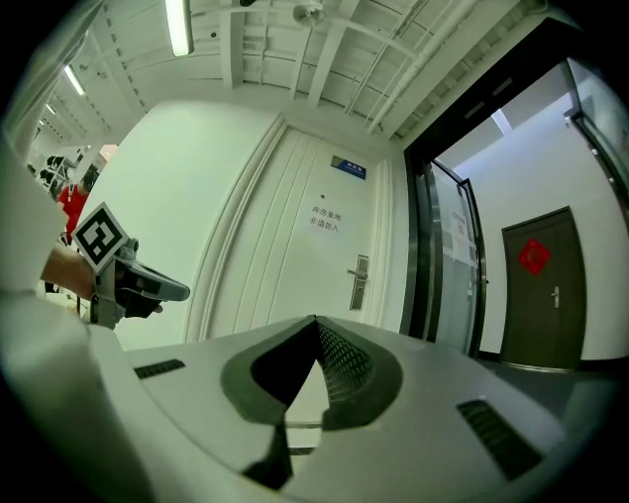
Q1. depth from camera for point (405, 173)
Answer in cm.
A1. 102.7 cm

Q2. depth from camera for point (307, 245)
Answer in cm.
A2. 75.8 cm

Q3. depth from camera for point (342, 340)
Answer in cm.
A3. 8.2 cm

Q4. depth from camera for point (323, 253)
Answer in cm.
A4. 77.2 cm

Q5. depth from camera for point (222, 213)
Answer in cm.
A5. 65.6 cm

